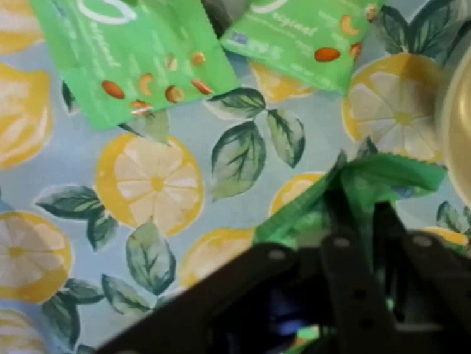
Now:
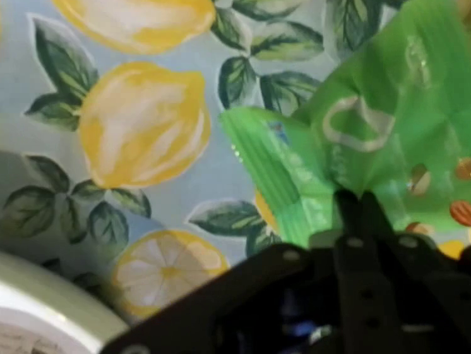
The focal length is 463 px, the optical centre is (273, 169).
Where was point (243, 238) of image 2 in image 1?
[84, 221]
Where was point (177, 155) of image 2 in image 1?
[26, 142]
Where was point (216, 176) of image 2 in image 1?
[60, 163]
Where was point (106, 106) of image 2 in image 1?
out of view
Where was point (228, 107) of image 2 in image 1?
[71, 103]
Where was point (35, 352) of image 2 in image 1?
out of view
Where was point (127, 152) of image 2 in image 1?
out of view
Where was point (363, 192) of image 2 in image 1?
moved
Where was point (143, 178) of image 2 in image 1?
out of view
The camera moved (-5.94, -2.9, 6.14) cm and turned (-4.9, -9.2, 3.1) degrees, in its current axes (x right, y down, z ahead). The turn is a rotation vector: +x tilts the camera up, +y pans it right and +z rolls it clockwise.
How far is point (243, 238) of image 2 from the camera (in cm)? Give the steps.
Match in image 1: (84, 221)
Lens distortion: small
Corrected for the turn = (84, 221) rotated by (4.9, 9.2, -3.1) degrees = (169, 187)
Disparity in x = 169 - 243 = -74 px
Pixels from centre = 169 - 273 = -104 px
Depth = (focal length * move right - pixels from centre * move ahead) / disparity = (463 * (-5.94) - (-104) * 6.14) / (-74) = (-2750.22 - (-638.56)) / (-74) = -2111.66 / (-74) = 28.5 cm
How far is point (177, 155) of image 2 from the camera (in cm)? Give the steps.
Match in image 1: (26, 142)
Lens distortion: small
Corrected for the turn = (26, 142) rotated by (4.9, 9.2, -3.1) degrees = (111, 116)
Disparity in x = 111 - 177 = -66 px
Pixels from centre = 111 - 273 = -162 px
Depth = (focal length * move right - pixels from centre * move ahead) / disparity = (463 * (-5.94) - (-162) * 6.14) / (-66) = (-2750.22 - (-994.68)) / (-66) = -1755.54 / (-66) = 26.6 cm
